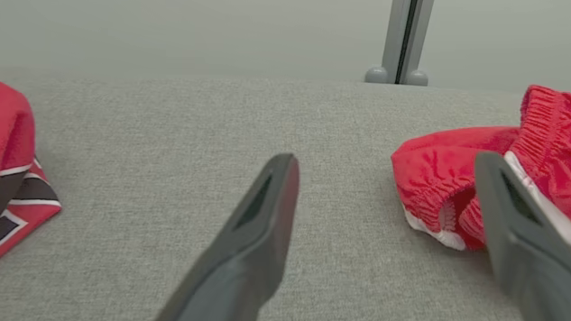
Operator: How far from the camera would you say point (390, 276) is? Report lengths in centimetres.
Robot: Point (390, 276) sits about 22.2 centimetres away.
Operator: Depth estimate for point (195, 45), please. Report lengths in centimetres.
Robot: It's 72.9 centimetres away.
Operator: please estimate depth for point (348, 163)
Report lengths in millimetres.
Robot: Its depth is about 298 millimetres.
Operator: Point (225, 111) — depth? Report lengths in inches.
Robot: Point (225, 111) sits about 14.1 inches away.
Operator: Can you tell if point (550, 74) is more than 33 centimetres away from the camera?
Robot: yep
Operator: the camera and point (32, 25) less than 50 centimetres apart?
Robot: nope
